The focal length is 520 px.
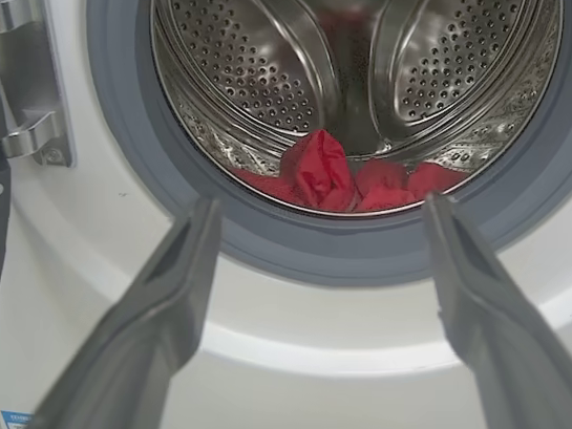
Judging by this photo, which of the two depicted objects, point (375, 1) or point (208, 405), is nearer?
point (208, 405)

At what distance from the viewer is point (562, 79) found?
350 mm

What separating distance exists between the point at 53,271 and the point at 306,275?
190 millimetres

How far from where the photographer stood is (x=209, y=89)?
75.9 cm

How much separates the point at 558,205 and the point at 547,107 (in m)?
0.074

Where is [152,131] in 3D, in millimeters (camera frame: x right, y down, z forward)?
(-90, -56, 359)

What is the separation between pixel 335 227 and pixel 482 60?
402mm

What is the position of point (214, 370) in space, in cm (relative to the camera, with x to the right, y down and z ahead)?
(-6.0, 13.2, 45.6)

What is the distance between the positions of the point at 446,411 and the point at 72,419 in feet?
1.505

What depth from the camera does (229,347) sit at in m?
0.448

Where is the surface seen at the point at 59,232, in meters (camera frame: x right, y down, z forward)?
(-0.166, 0.013, 0.399)

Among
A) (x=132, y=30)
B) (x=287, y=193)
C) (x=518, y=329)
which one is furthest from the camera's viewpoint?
(x=287, y=193)

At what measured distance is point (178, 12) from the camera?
27.74 inches

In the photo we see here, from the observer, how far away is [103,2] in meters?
0.312

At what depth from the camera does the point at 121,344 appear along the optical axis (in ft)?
0.264

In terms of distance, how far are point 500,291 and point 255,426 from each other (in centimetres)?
46.4

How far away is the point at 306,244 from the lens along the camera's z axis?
42.0cm

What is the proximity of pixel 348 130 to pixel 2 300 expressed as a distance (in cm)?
49.9

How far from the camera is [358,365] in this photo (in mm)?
449

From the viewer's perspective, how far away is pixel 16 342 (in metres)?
0.455

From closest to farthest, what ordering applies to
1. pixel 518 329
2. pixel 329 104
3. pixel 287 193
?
pixel 518 329, pixel 287 193, pixel 329 104

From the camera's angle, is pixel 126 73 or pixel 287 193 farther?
pixel 287 193

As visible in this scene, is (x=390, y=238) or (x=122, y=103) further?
(x=390, y=238)
